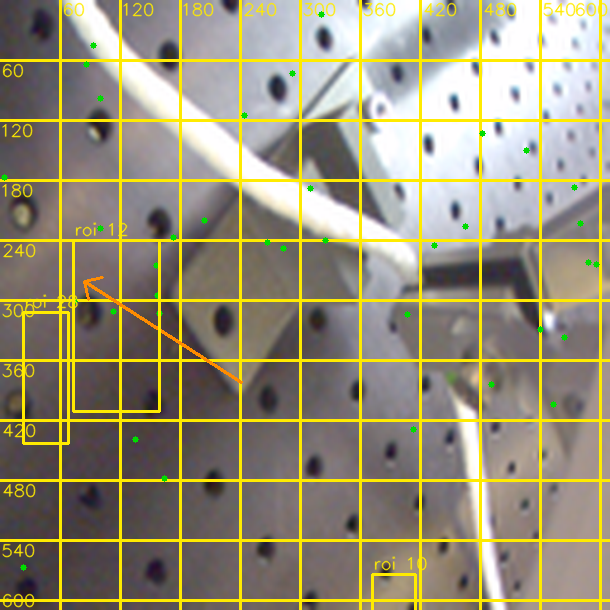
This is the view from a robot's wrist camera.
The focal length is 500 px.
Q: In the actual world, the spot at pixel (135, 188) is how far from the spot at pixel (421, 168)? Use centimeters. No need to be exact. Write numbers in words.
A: eleven centimetres
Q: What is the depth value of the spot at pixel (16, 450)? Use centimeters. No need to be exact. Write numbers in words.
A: ten centimetres
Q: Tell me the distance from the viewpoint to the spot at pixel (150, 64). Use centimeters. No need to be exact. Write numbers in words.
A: twelve centimetres
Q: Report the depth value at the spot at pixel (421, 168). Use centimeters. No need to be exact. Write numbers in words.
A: eighteen centimetres
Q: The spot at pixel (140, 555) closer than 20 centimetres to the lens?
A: yes
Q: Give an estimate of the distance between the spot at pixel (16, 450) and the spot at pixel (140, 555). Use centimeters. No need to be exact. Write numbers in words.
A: four centimetres
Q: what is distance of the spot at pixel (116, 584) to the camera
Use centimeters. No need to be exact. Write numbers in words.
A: twelve centimetres
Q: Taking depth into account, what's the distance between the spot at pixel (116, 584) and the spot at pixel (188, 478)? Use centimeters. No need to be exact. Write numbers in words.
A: three centimetres
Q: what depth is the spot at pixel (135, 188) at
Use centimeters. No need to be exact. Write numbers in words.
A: twelve centimetres
